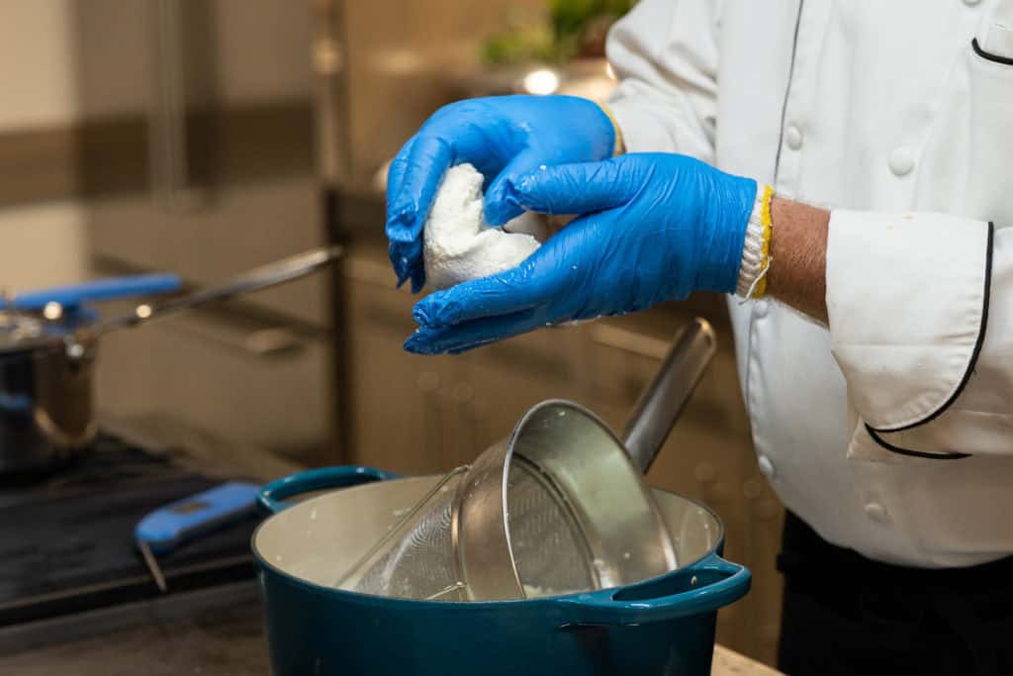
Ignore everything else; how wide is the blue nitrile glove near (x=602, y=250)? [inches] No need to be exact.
4 inches, roughly.
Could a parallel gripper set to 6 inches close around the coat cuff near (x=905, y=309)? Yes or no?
yes
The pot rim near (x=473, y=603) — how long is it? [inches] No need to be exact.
That's around 9 inches.
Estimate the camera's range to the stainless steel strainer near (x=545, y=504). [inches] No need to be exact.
46 inches from the camera.
